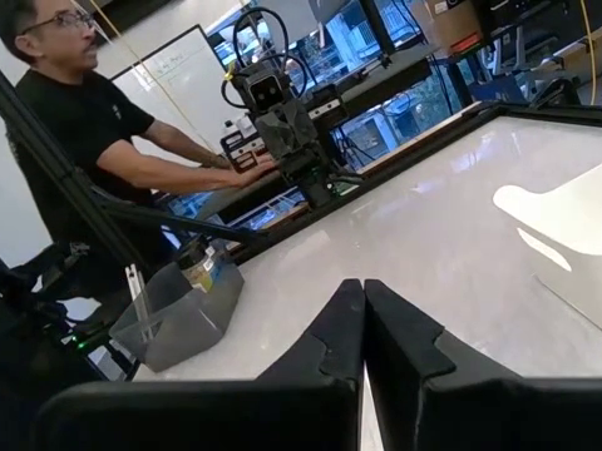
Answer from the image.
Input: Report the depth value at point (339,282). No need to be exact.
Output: 0.52 m.
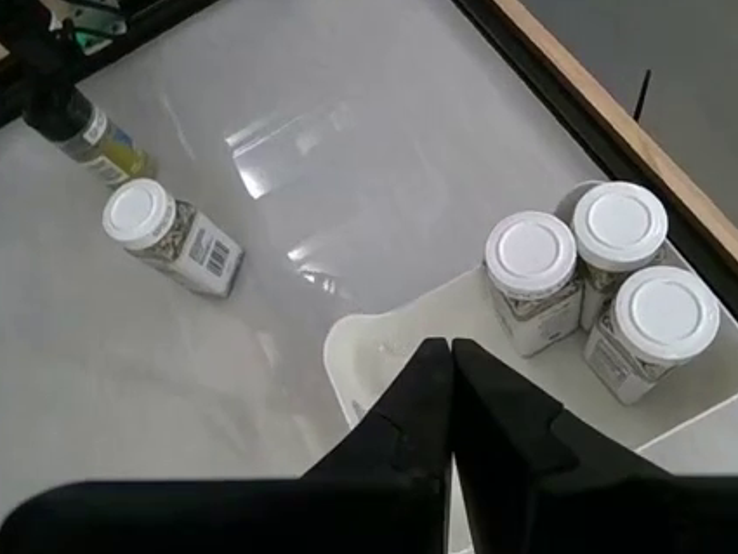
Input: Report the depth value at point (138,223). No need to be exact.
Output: 0.36 m.
